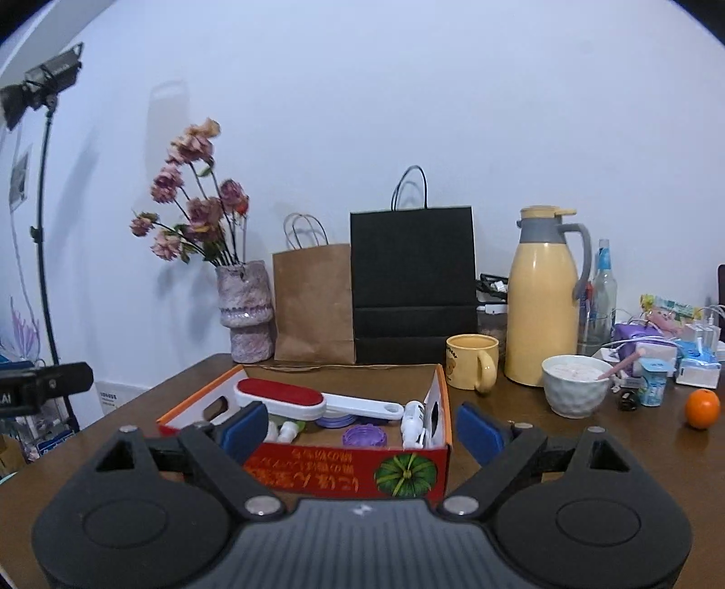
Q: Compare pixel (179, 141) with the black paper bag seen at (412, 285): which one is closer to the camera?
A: pixel (179, 141)
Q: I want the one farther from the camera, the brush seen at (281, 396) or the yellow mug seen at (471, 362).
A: the yellow mug
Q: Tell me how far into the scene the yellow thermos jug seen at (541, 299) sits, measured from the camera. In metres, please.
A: roughly 0.504 metres
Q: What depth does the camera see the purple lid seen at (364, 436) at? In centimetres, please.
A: roughly 39.9 centimetres
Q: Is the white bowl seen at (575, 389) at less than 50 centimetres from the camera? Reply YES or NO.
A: YES
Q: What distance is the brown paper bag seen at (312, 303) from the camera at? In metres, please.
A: roughly 0.764 metres
